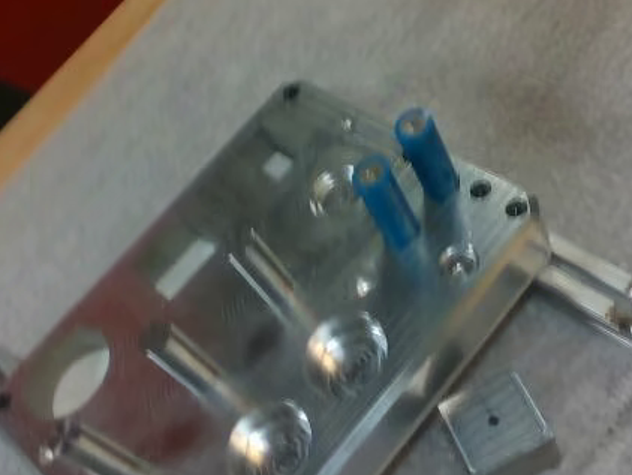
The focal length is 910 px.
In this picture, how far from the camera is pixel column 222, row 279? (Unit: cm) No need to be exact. 46
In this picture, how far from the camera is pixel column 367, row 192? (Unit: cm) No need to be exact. 40
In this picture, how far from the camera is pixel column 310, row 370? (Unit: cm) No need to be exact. 42
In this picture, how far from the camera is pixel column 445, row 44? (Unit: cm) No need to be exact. 58
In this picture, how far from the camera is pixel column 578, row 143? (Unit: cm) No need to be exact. 50
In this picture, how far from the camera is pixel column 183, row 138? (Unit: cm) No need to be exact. 62
